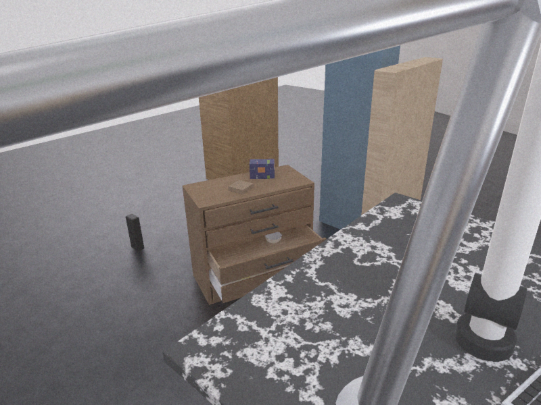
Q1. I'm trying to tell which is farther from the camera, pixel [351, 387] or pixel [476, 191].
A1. pixel [351, 387]

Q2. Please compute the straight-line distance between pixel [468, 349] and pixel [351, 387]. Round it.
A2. 33 cm

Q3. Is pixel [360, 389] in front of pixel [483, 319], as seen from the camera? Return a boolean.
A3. true

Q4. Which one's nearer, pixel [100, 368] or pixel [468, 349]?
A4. pixel [468, 349]

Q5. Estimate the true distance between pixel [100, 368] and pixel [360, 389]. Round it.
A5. 136 cm

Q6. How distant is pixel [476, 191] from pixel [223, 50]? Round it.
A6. 30 cm

